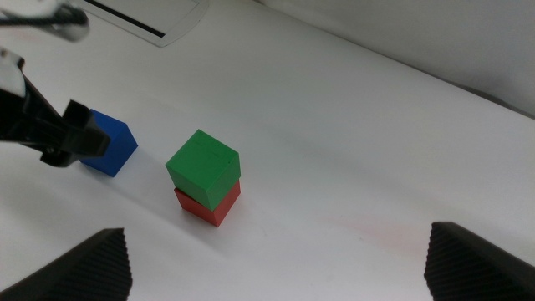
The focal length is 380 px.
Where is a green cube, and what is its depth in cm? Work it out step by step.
Location: (203, 165)
Opposite edges: (179, 149), (230, 187)
Apparent span = √((230 − 179)² + (187 − 149)²) = 64 px
Physical span ≈ 6.7 cm
Depth = focal length × physical span ÷ apparent span = 380 × 6.7 ÷ 64 = 39.8 cm
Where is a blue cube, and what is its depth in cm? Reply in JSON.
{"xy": [109, 163], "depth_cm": 44.8}
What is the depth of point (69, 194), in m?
0.454
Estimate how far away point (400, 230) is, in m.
0.444
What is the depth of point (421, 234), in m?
0.443
